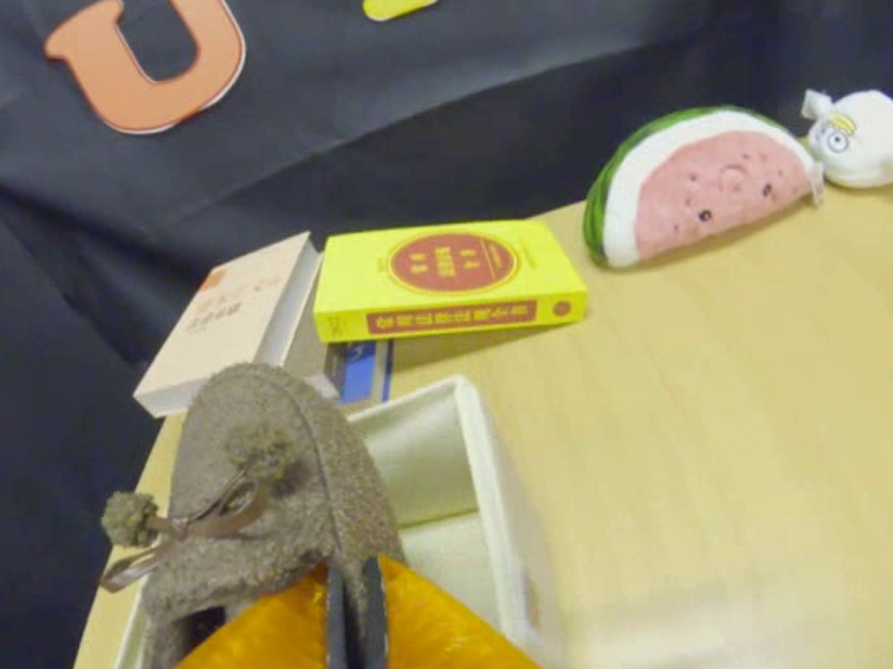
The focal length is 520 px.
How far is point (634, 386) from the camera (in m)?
0.399
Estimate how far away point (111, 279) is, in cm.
88.8
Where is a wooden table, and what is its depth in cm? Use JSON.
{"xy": [785, 468], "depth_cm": 26.6}
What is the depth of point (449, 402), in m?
0.272
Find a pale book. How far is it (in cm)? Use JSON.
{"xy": [229, 323], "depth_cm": 58.6}
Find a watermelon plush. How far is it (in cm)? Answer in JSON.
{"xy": [704, 185], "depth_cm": 44.7}
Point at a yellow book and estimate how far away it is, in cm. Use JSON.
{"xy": [448, 279], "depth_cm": 51.6}
